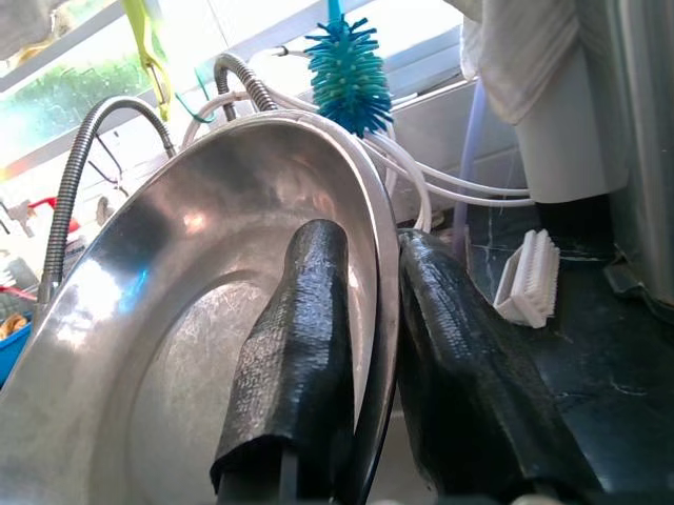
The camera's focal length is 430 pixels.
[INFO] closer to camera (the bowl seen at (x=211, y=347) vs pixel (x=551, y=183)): The bowl seen at (x=211, y=347).
